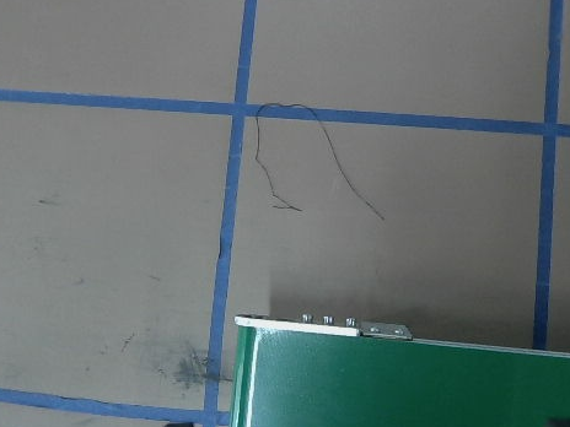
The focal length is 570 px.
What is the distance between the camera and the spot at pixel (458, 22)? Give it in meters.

0.443 m.

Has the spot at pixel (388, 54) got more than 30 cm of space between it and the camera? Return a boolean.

True

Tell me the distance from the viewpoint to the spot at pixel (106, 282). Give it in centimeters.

45.7 cm.

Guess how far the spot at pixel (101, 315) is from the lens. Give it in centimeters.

45.4 cm.

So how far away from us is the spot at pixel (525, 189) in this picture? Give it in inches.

16.6 in.

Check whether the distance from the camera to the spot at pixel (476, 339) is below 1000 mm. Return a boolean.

True

